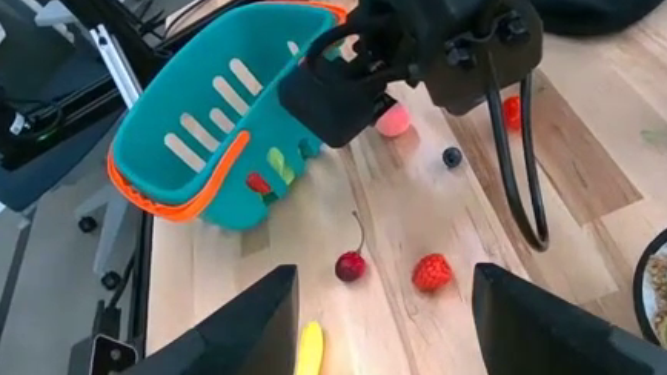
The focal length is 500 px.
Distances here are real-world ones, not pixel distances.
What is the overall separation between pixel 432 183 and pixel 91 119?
570mm

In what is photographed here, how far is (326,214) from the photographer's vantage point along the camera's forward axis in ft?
1.41

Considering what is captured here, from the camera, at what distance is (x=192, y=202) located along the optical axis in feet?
1.23

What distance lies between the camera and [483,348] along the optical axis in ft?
0.32

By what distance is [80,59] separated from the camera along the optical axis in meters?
1.71

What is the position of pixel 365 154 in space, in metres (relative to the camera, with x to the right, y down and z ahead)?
(0.029, -0.030, 0.449)

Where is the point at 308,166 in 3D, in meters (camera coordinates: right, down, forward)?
(-0.023, -0.019, 0.472)

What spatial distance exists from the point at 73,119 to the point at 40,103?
9.2 centimetres

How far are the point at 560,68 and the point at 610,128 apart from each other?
7.7cm

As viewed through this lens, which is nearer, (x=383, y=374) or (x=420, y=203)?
(x=383, y=374)

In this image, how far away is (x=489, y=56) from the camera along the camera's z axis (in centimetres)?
23.6

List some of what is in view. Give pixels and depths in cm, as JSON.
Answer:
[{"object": "bumpy red strawberry", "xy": [431, 274], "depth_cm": 33.6}, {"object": "dark red cherry", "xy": [351, 268], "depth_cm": 37.2}]

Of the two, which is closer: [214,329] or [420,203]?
[214,329]

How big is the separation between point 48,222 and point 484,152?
2472 mm

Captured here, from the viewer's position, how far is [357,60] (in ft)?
1.03

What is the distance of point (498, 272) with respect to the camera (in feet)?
0.32

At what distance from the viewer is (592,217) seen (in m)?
0.32

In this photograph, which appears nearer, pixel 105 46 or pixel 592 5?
pixel 592 5
